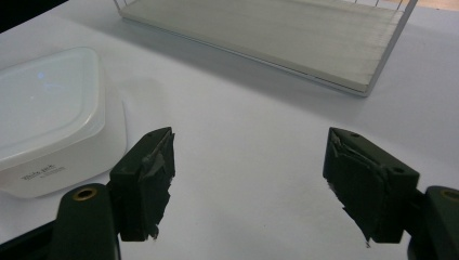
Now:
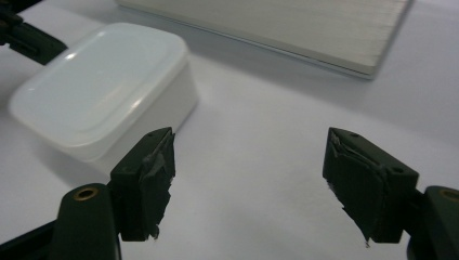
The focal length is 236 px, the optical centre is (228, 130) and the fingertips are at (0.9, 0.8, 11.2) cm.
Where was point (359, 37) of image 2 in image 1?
[354, 56]
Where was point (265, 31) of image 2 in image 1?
[262, 47]
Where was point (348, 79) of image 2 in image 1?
[341, 95]
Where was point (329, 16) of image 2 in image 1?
[324, 35]
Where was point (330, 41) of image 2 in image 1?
[326, 59]
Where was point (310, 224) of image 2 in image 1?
[309, 230]
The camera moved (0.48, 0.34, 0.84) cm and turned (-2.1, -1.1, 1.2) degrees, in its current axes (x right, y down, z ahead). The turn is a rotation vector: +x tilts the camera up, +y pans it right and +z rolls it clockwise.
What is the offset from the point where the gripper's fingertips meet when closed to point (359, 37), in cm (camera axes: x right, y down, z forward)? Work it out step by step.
In image 1: (354, 56)
Lens distortion: small
Without the rotation = (354, 56) rotated by (2.1, 1.1, -1.2) degrees = (360, 43)
Parallax in y = 43 − 37 = 6 px, too small to triangulate
Depth by eye ≈ 23.7 cm
Right of the camera ≈ 13.4 cm
Down from the camera ≈ -9.5 cm
From the fingertips = (right, down, depth) − fingertips = (13.4, -9.5, 23.7) − (0.9, 0.8, 11.2) = (12.5, -10.3, 12.5) cm
Would the fingertips close on that exact spot? no
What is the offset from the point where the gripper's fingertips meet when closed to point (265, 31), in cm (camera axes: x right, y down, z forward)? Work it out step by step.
In image 1: (262, 47)
Lens distortion: small
Without the rotation = (262, 47) rotated by (2.1, 1.1, -1.2) degrees = (265, 36)
Parallax in y = 36 − 31 = 5 px, too small to triangulate
Depth by eye ≈ 26.5 cm
Right of the camera = (x − centre x) × depth ÷ focal length = (265 − 228) × 26.5 ÷ 236 = 4.2 cm
Down from the camera = (y − centre y) × depth ÷ focal length = (31 − 130) × 26.5 ÷ 236 = -11.1 cm
From the fingertips = (right, down, depth) − fingertips = (4.2, -11.1, 26.5) − (0.9, 0.8, 11.2) = (3.3, -11.9, 15.3) cm
Would the fingertips close on that exact spot? no
